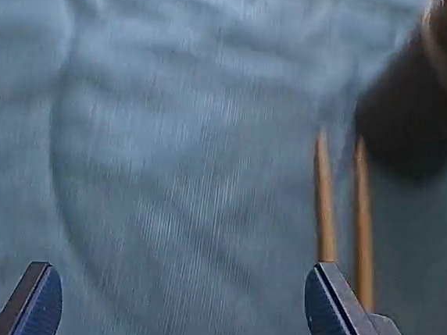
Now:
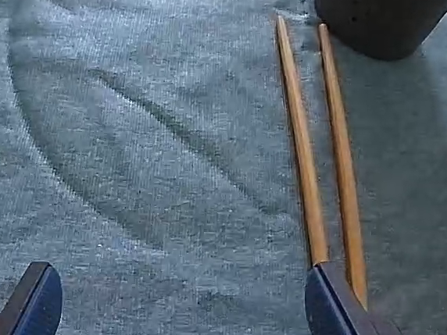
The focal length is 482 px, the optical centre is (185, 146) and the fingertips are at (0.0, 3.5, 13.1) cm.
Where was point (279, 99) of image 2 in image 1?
[312, 223]
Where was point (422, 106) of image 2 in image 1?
[442, 240]
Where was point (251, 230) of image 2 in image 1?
out of view
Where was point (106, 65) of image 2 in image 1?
[149, 169]
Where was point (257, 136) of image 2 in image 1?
[288, 261]
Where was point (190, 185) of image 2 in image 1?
[221, 309]
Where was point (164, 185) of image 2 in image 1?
[196, 307]
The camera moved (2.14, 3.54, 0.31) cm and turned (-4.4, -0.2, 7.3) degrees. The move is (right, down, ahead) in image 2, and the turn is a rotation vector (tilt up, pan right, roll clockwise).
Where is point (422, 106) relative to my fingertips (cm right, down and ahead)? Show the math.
Same point in image 1: (442, 240)
Lens distortion: too large to triangulate
Estimated depth: about 24.9 cm
Right of the camera: about 13.5 cm
Down from the camera: about -2.3 cm
From the fingertips = (right, down, depth) - fingertips = (13.5, -2.3, 24.9) - (0.0, 3.5, 13.1) = (13.5, -5.8, 11.8) cm
Between the fingers? no
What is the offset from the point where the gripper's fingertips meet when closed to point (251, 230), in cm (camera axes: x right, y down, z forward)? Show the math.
Same point in image 1: out of view, so can't triangulate
Estimated depth: about 19.5 cm
Right of the camera = (x - centre x) * depth / focal length = (251 - 185) * 19.5 / 482 = 2.7 cm
Down from the camera = (y - centre y) * depth / focal length = (230 - 146) * 19.5 / 482 = 3.4 cm
From the fingertips = (right, down, depth) - fingertips = (2.7, 3.4, 19.5) - (0.0, 3.5, 13.1) = (2.7, -0.1, 6.4) cm
Between the fingers? no
